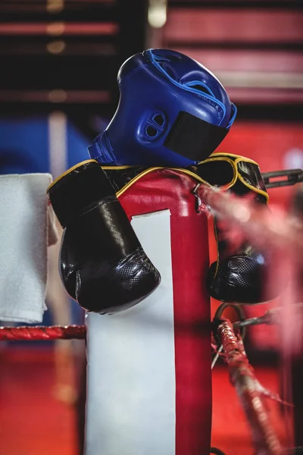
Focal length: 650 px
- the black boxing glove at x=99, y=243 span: 0.28 m
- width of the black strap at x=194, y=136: 0.08 m
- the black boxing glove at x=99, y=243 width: 0.14 m
